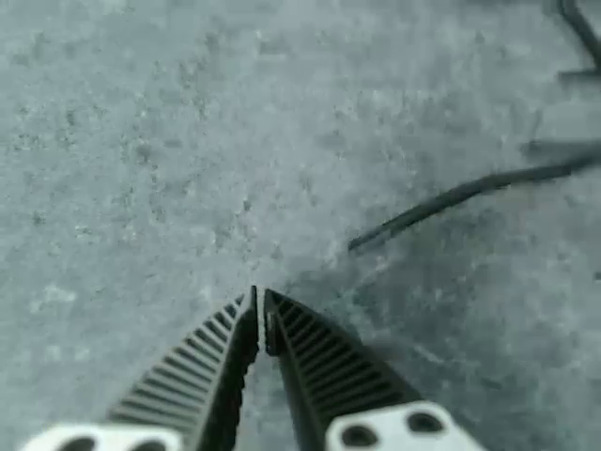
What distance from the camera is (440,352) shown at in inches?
5.86

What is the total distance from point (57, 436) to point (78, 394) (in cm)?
8.8

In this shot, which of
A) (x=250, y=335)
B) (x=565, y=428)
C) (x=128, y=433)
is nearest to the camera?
(x=128, y=433)

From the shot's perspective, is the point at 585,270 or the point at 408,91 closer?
the point at 585,270

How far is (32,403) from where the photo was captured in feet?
0.483

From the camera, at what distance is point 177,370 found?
93mm

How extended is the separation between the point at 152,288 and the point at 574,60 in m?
0.212

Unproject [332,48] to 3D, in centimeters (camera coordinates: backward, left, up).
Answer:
(-19.6, -1.6, 8.2)

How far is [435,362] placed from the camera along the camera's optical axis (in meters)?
0.148

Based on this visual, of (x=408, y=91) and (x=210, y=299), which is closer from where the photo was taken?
(x=210, y=299)

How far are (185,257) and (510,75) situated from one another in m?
0.163

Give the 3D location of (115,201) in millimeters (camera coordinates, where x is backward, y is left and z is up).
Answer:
(-169, 73, 10)

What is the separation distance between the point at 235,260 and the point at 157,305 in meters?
0.033

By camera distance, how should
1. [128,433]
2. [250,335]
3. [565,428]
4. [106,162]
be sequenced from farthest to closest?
[106,162] > [565,428] > [250,335] > [128,433]

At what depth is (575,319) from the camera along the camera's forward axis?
15.2 centimetres

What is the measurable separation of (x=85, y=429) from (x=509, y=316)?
13.8cm

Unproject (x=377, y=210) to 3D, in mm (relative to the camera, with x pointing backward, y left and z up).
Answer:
(-167, -31, 6)

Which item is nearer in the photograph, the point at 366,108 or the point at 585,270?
the point at 585,270

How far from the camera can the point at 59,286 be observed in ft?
0.521

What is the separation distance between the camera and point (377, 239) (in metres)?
0.163

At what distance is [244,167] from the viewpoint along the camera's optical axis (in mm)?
174

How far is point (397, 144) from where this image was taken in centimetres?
17.8

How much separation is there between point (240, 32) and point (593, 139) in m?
0.162
